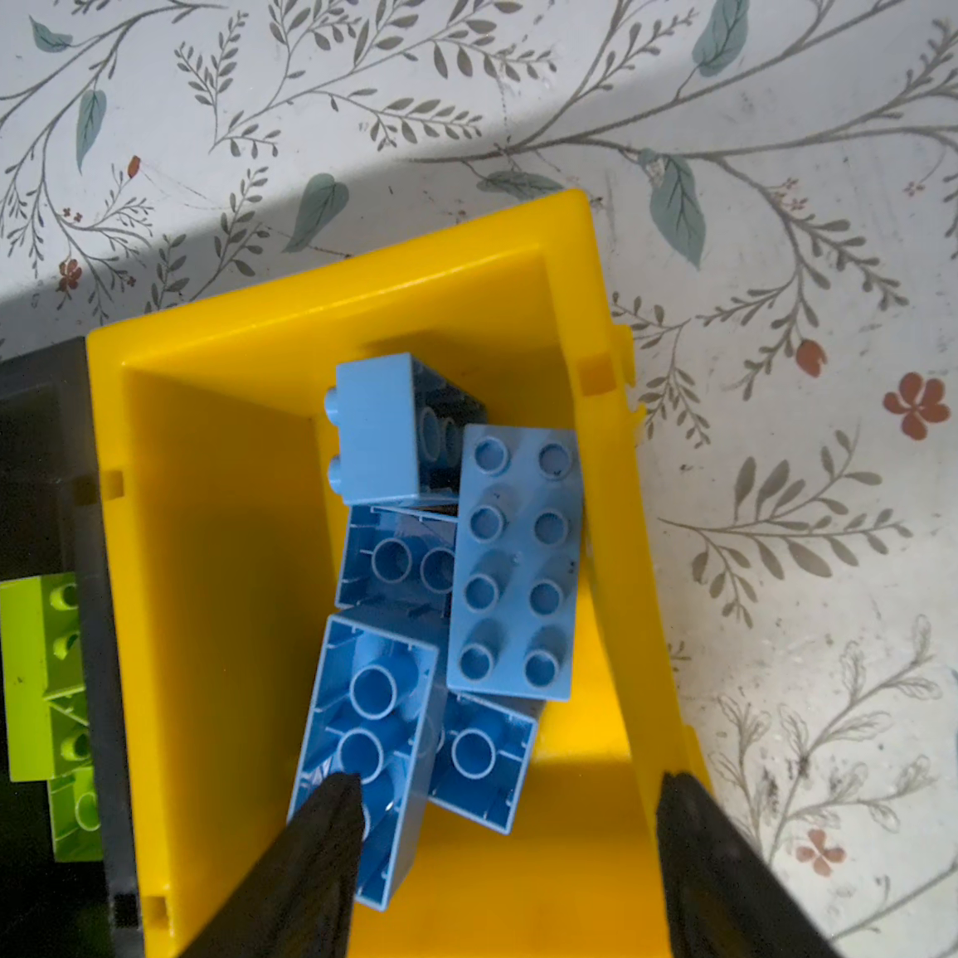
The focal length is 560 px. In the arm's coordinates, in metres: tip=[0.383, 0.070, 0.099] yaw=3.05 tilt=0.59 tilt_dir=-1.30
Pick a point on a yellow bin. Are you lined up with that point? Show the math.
Yellow bin: pixel (532, 910)
Going straight down, the gripper lands at: (581, 682)
Error right in the picture ≈ -0.010 m
Error up in the picture ≈ -0.052 m
Picture right, in the arm's axes = (cos(yaw), sin(yaw)) = (cos(3.05), sin(3.05)) = (-0.996, 0.091)
Picture up, in the arm's axes = (-sin(yaw), cos(yaw)) = (-0.091, -0.996)
Move = error right × picture right + error up × picture up = -0.010 × (-0.996, 0.091) + (-0.052) × (-0.091, -0.996) = (0.015, 0.051) m
Target = tip + move = (0.383, 0.070) + (0.015, 0.051) = (0.398, 0.121) m
Distance to move = √(0.015² + 0.051²) = 0.053 m
Lined up (within 0.02 m)? 0.053 ≥ 0.02, so no
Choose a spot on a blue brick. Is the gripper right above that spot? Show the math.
Blue brick: pixel (520, 509)
Going straight down, the gripper lands at: (581, 682)
Error right in the picture ≈ -0.011 m
Error up in the picture ≈ 0.050 m
Picture right, in the arm's axes = (cos(yaw), sin(yaw)) = (cos(3.05), sin(3.05)) = (-0.996, 0.091)
Picture up, in the arm's axes = (-sin(yaw), cos(yaw)) = (-0.091, -0.996)
Move = error right × picture right + error up × picture up = -0.011 × (-0.996, 0.091) + 0.050 × (-0.091, -0.996) = (0.006, -0.051) m
Target = tip + move = (0.383, 0.070) + (0.006, -0.051) = (0.389, 0.019) m
Distance to move = √(0.006² + (-0.051)²) = 0.051 m
Lined up (within 0.02 m)? 0.051 ≥ 0.02, so no
